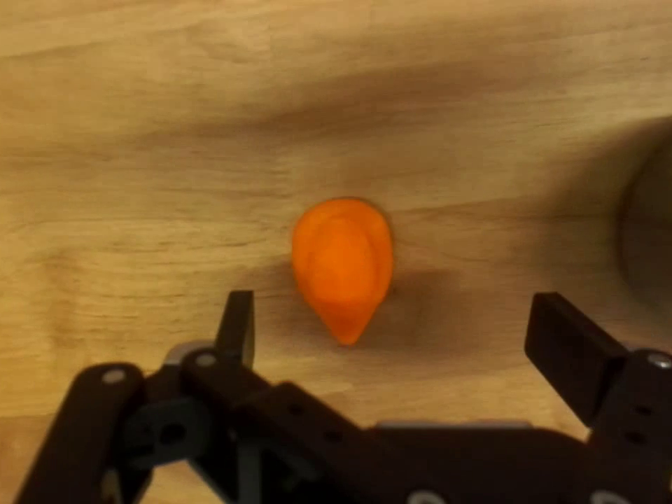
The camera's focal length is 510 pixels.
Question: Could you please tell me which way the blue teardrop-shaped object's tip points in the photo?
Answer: The teardrop-shaped object is orange rather than blue, and its tip points toward the bottom of the photo.

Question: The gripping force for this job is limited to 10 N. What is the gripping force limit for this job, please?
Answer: The gripping force limit is 10 N.

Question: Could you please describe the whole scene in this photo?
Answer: A bright orange, teardrop-shaped object lies on a light wooden surface with visible grain. Dark gripper parts reach in from the bottom of the view, and part of a dark, rounded object shows at the right edge.

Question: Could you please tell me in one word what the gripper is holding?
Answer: Nothing

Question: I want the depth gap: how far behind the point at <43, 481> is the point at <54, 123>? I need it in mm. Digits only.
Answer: 114

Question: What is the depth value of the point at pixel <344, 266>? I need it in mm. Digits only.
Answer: 179

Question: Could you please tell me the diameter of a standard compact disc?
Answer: 12 centimetres

